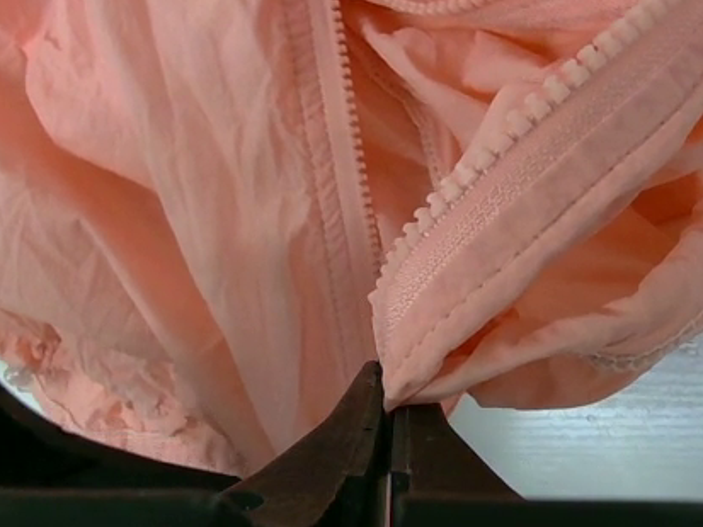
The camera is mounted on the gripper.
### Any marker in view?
no

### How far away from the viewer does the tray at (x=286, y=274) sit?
tray not found

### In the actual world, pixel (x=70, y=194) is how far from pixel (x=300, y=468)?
20.8 cm

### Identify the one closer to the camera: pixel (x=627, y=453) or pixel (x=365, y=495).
pixel (x=365, y=495)

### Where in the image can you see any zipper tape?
(x=543, y=147)

